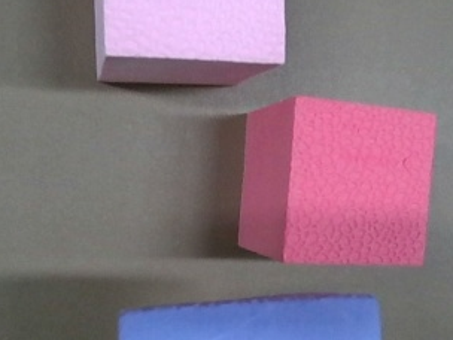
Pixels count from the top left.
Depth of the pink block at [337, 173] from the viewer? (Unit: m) 0.210 metres
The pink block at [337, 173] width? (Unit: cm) 7.7 centimetres
